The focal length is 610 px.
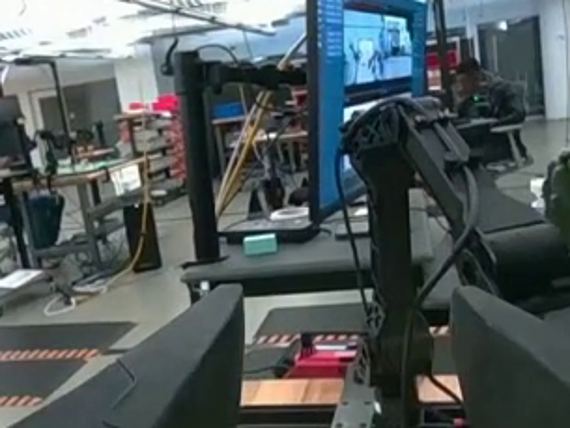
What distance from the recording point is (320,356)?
2.020 metres

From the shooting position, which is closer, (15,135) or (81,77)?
(15,135)

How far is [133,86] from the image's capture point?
216.07 inches

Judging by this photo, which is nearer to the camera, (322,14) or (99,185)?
(322,14)

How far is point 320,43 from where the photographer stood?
936 mm

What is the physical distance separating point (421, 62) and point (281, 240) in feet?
1.919

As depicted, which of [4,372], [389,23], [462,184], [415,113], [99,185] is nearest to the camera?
[462,184]

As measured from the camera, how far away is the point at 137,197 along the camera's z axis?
4.874 metres

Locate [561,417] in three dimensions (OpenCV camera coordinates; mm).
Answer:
(32, 24, 70)

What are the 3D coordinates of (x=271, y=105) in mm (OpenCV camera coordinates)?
(-26, -222, 1240)

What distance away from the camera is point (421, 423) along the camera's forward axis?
0.755m

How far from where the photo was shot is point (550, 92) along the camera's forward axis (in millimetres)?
5253

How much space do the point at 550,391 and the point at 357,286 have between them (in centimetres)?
98.1

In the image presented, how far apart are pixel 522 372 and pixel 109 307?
415.7 cm

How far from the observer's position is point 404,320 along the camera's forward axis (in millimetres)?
718

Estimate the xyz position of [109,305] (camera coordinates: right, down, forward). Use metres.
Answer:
(-1.156, 0.602, 4.019)

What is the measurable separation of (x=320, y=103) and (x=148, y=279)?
377.0 cm

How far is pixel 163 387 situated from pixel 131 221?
481.5cm

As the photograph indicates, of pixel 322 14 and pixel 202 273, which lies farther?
pixel 202 273

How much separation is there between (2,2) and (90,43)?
29.83 inches

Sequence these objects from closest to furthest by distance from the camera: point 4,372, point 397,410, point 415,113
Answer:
1. point 415,113
2. point 397,410
3. point 4,372

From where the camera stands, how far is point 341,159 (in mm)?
1024

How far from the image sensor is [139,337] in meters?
3.450
